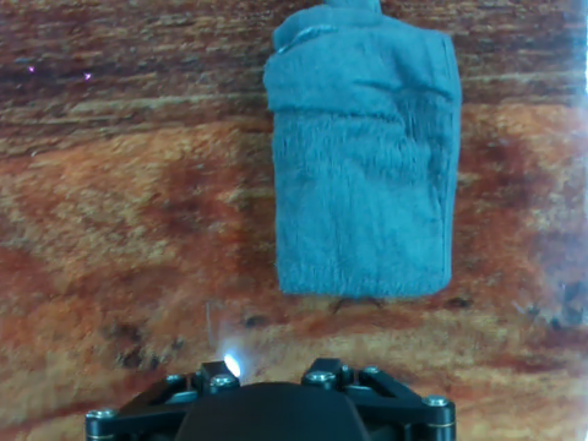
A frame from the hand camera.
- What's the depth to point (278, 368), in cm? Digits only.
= 38.5
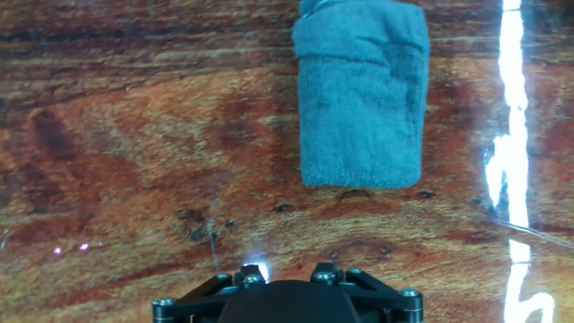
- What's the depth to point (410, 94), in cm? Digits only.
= 39.3
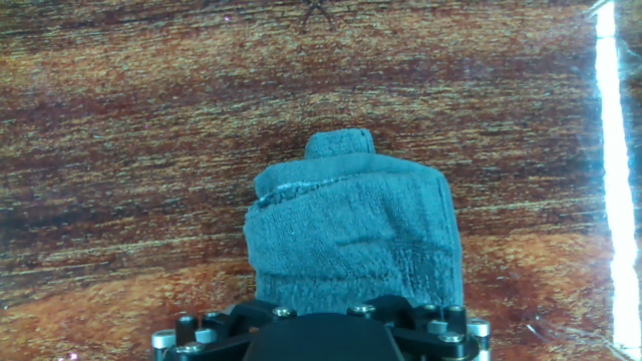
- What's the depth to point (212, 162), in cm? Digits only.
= 29.7
